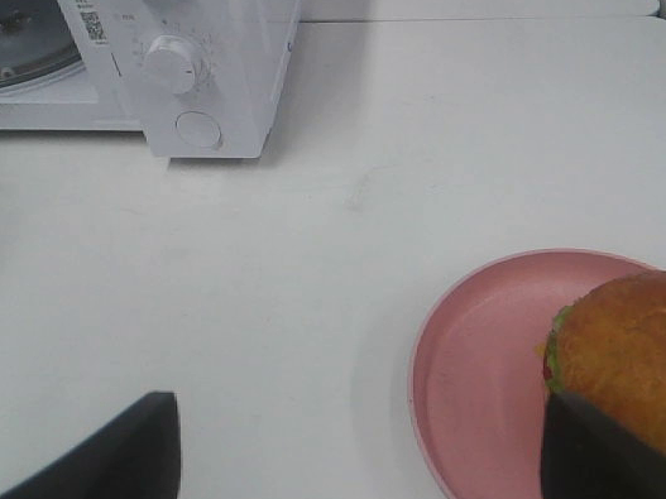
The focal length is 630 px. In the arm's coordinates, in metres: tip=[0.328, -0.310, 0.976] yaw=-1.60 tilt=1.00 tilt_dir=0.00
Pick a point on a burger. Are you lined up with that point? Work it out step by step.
Burger: pixel (660, 366)
Where the gripper would land if lowered straight down: below the image
Offset right in the image ≈ 0.130 m
Offset up in the image ≈ 0.088 m
Image right, in the arm's axes = (cos(yaw), sin(yaw)) = (cos(-1.60), sin(-1.60)) = (-0.029, -1.000)
Image up, in the arm's axes = (-sin(yaw), cos(yaw)) = (1.000, -0.029)
Move = offset right × image right + offset up × image up = 0.130 × (-0.029, -1.000) + 0.088 × (1.000, -0.029) = (0.084, -0.133) m
New position = tip + move = (0.328, -0.310) + (0.084, -0.133) = (0.412, -0.443) m
Distance to move = √(0.084² + (-0.133)²) = 0.157 m
Lined up (within 0.02 m)? 0.157 ≥ 0.02, so no
